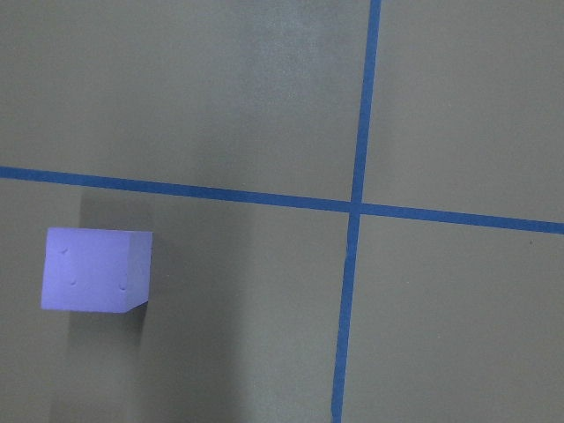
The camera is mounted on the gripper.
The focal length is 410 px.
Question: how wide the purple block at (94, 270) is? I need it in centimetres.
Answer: It measures about 8.0 cm.

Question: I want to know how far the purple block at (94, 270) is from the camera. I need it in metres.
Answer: 0.300 m from the camera.

